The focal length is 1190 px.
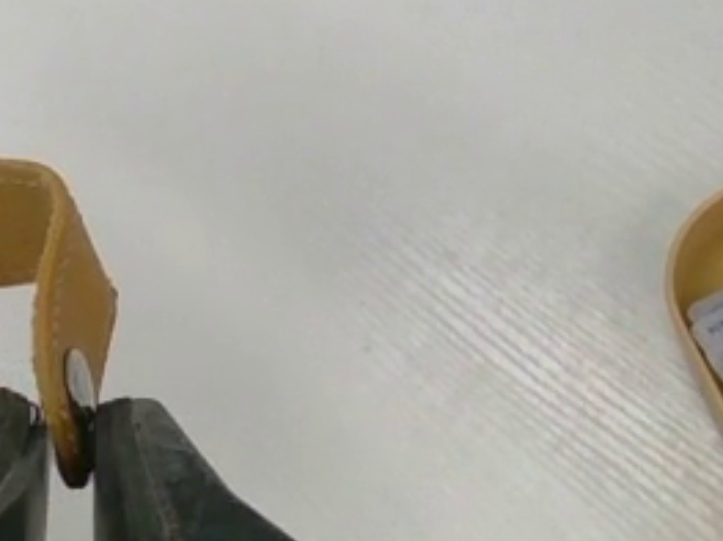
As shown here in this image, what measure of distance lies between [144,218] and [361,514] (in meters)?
0.171

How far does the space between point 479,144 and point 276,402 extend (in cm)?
13.5

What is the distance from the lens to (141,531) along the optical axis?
3.73 inches

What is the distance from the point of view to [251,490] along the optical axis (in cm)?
48.8

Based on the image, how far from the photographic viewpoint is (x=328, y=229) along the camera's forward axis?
1.697 feet

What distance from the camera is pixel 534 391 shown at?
0.471m

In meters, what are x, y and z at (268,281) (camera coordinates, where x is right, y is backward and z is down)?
(-0.042, -0.517, 0.005)

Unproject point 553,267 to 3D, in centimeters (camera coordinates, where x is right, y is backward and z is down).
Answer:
(7.0, -48.4, -0.1)

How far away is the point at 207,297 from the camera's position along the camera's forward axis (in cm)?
52.2

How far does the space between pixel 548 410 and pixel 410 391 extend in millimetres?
52

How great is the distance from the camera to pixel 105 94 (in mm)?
577

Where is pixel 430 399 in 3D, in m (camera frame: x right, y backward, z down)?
(0.024, -0.480, 0.050)

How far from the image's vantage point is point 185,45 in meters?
0.572

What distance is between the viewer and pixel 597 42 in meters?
0.510

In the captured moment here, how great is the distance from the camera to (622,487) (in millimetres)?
450
